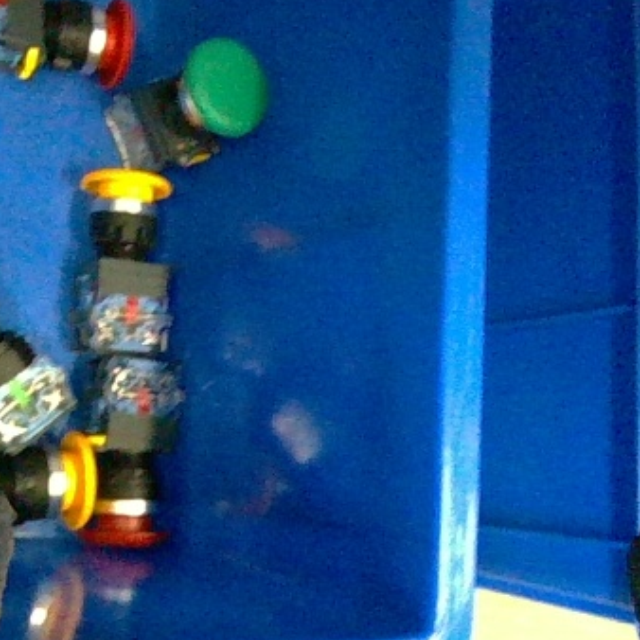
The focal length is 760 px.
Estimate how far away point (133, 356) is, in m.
0.322
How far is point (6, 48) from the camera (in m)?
0.304
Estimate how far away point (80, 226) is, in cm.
33.6
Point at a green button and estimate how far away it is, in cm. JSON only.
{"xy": [224, 76], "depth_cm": 29.9}
